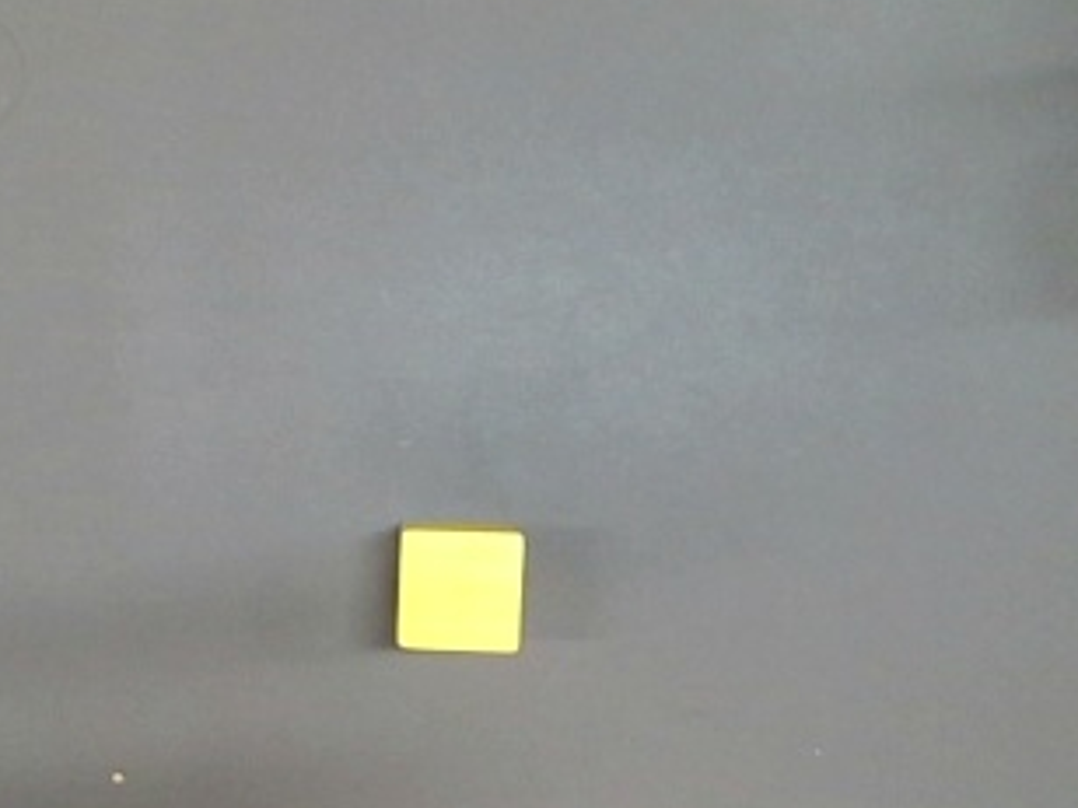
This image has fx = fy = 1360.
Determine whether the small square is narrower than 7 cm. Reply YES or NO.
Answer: YES
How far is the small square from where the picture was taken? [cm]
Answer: 54.6
